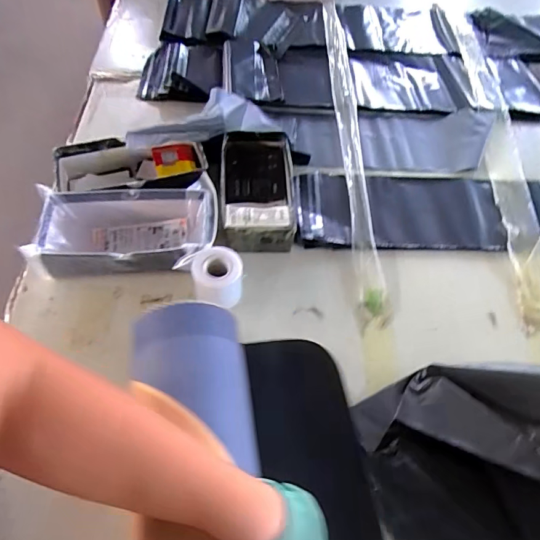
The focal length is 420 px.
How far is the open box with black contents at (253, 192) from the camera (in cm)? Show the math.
Opposite edges: (256, 132), (256, 252)
True size ≈ 19.2 cm
Size in the image = 252 - 132 = 120 px
Depth = focal length × true size / size in the image = 420 × 19.2 / 120 = 67.2 cm
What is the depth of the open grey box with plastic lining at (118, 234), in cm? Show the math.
Opposite edges: (35, 234), (215, 232)
True size ≈ 25.8 cm
Size in the image = √((215 - 35)² + (234 - 232)²) = 180 px
Depth = focal length × true size / size in the image = 420 × 25.8 / 180 = 60.2 cm
